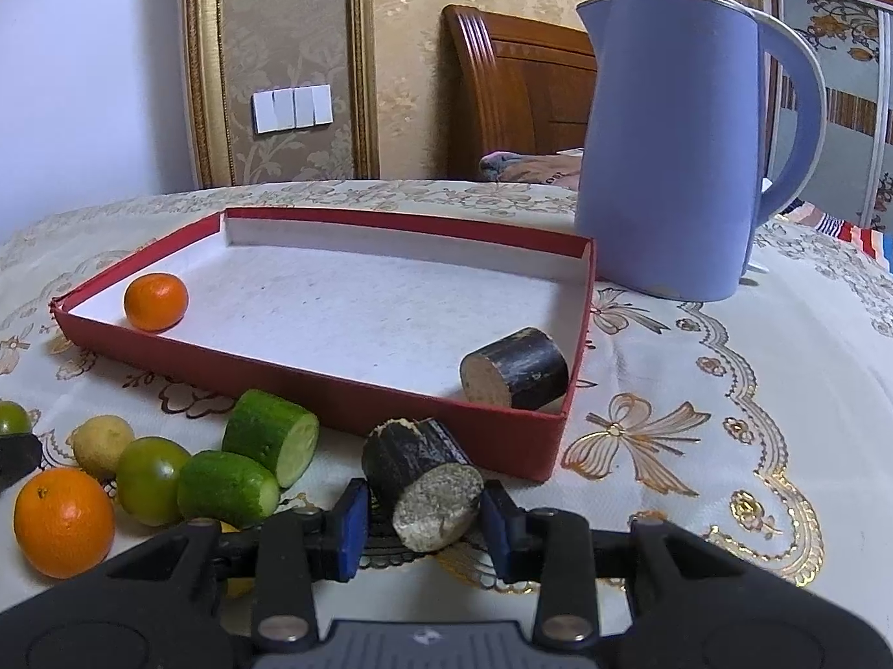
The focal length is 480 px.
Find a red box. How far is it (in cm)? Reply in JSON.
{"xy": [347, 313], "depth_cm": 28.9}
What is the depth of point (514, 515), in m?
0.106
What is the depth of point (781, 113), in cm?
224.6
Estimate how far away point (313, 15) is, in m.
0.800
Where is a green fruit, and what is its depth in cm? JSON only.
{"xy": [148, 469], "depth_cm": 15.1}
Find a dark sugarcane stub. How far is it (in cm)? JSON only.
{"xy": [422, 480], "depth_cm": 12.9}
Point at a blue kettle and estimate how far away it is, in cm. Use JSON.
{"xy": [674, 203], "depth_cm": 28.8}
